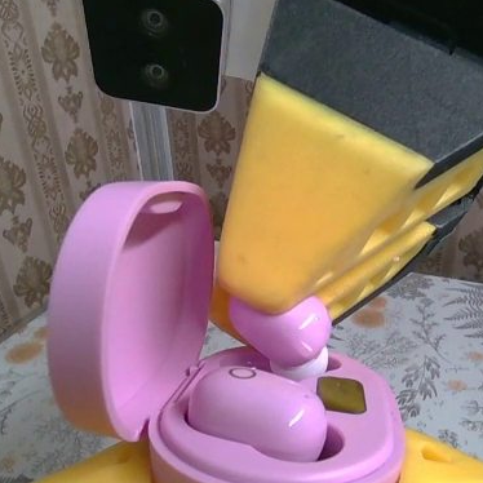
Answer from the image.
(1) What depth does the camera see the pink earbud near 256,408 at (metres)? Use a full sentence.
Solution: The distance from the camera to the pink earbud near 256,408 is 0.069 m.
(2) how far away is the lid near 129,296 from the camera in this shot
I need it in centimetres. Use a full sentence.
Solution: The distance from the camera to the lid near 129,296 is 8.5 cm.
